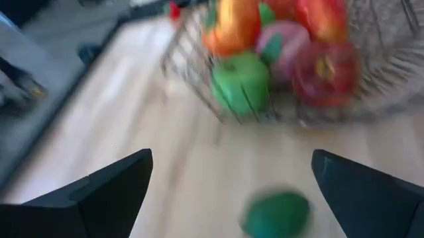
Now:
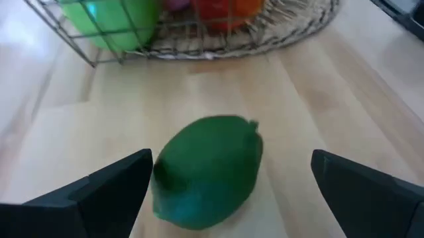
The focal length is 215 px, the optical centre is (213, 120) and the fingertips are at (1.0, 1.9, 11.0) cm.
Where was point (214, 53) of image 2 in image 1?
[306, 121]
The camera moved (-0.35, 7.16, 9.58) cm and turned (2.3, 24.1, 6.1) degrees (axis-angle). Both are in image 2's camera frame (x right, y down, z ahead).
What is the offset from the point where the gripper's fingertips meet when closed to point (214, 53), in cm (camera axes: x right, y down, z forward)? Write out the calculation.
In image 1: (306, 121)
Lens distortion: small
Corrected for the turn = (306, 121) rotated by (-2.3, -24.1, -6.1) degrees = (211, 125)
Parallax in y = 125 - 53 = 72 px
Pixels from centre = 125 - 120 = 5 px
Depth = (focal length * move down - pixels from centre * move ahead) / parallax = (215 * 7.16 - 5 * 9.58) / 72 = (1539.4 - 47.9) / 72 = 1491.5 / 72 = 20.7 cm
Right of the camera = (x - centre x) * depth / focal length = (214 - 213) * 20.7 / 215 = 0.1 cm
Down from the camera = (y - centre y) * depth / focal length = (53 - 120) * 20.7 / 215 = -6.5 cm
Offset = (right, down, depth) - fingertips = (0.1, -6.5, 20.7) - (1.0, 1.9, 11.0) = (-0.9, -8.4, 9.7) cm
Between the fingers? no
